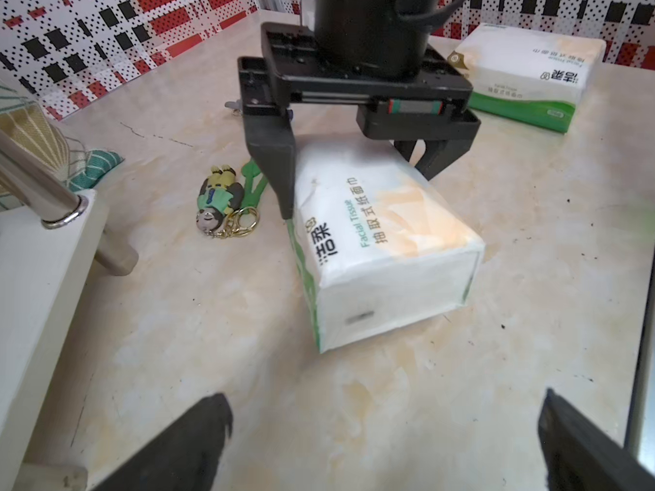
Please identify which of pixel (265, 11) and pixel (524, 166) is nearest the camera.
Answer: pixel (524, 166)
Distance of pixel (401, 94) from camera < 11 in? Yes or no?
Answer: yes
Depth estimate for pixel (380, 118), please. No need to be exact.
Answer: 6 in
I'm trying to tell which is farther from the camera, pixel (477, 428) or pixel (44, 259).
Answer: pixel (44, 259)
Quick one: depth of pixel (323, 82)? No need to be exact.
Answer: 6 in
